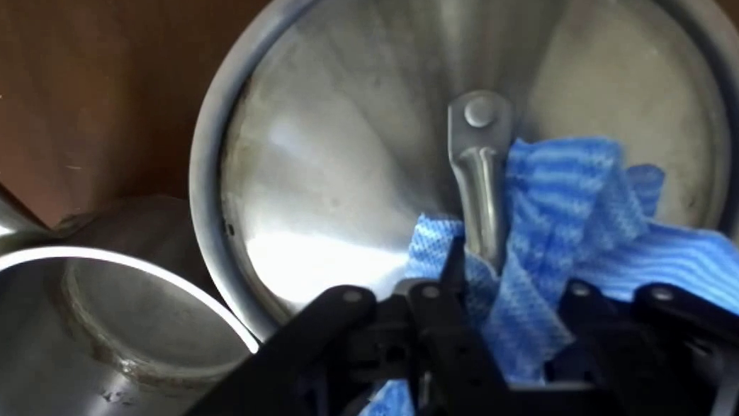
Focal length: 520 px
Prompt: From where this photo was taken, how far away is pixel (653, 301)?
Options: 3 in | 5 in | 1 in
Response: 5 in

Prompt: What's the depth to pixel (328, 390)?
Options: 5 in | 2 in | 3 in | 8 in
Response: 5 in

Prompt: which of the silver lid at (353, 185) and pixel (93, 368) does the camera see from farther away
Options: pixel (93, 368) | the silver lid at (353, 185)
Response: pixel (93, 368)

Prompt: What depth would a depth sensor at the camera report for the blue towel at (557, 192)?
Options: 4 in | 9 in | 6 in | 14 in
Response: 6 in

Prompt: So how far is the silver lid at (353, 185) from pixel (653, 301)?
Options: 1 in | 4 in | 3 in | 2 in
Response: 4 in

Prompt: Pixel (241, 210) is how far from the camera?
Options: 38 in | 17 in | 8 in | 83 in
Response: 8 in

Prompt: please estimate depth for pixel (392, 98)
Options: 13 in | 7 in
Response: 7 in

